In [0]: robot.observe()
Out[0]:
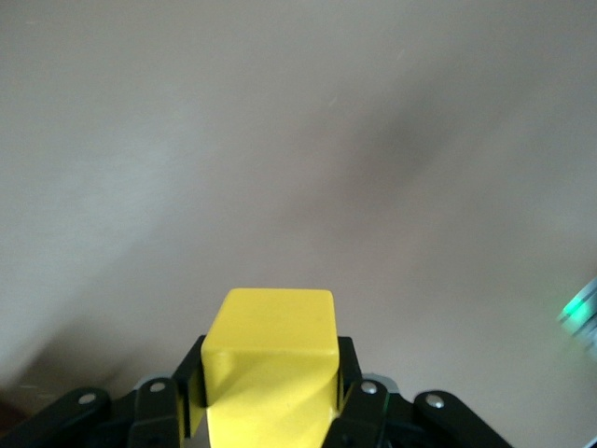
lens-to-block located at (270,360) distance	5 inches.
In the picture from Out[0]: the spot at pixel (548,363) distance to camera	23 inches.
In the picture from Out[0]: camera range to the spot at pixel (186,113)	16 inches.
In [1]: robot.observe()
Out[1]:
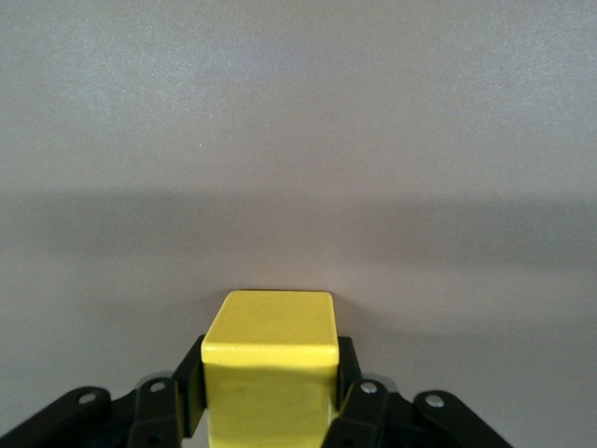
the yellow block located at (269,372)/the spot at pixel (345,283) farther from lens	The spot at pixel (345,283).
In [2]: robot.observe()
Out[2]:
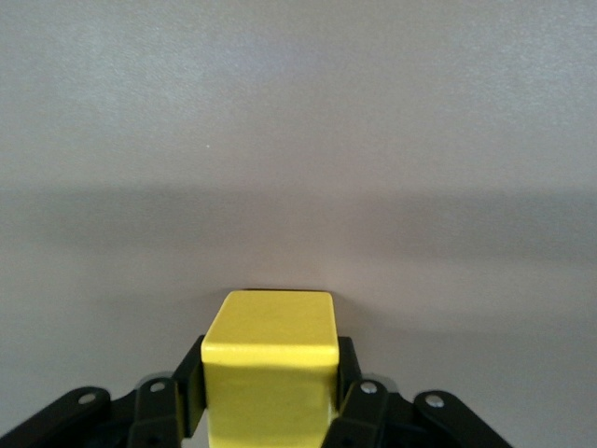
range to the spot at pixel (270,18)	6 inches.
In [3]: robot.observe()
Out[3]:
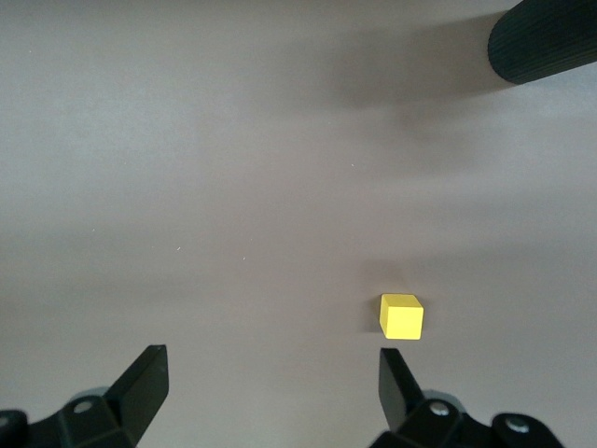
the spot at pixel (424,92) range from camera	19 inches.
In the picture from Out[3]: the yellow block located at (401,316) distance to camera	20 inches.
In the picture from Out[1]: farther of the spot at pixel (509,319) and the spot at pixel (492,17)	The spot at pixel (509,319).
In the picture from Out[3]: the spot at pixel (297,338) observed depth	22 inches.
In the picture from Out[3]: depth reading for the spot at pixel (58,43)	19 inches.
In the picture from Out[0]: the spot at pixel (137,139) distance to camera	16 inches.
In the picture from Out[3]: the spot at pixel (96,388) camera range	24 inches.
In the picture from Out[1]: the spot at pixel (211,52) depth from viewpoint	6 inches.
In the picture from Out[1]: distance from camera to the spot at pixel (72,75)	6 inches.
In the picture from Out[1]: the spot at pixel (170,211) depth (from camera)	7 inches.
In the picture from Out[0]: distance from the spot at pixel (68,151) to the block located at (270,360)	16 inches.
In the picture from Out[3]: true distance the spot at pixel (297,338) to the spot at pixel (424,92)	16 inches.
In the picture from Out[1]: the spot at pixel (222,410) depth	5 inches.
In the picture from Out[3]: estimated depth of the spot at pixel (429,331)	22 inches.
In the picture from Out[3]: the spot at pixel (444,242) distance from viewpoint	21 inches.
